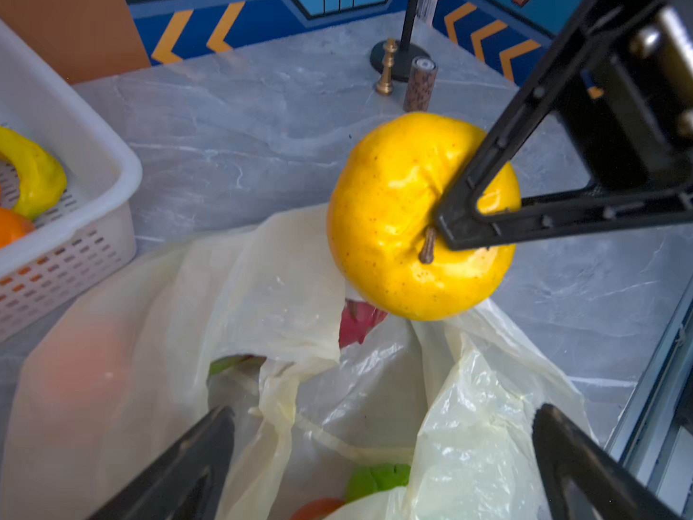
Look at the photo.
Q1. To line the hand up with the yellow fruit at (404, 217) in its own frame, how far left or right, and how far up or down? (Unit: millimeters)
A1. Right: 6 mm, up: 46 mm

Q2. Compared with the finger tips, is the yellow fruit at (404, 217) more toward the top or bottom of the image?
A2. Top

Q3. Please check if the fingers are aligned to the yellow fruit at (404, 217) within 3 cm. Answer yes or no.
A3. No

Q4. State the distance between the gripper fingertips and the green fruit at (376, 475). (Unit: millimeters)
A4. 174 mm

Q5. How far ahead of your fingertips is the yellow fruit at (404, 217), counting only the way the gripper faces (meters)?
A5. 0.038 m

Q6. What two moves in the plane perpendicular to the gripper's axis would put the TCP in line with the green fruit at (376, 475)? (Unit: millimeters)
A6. Left: 7 mm, down: 158 mm

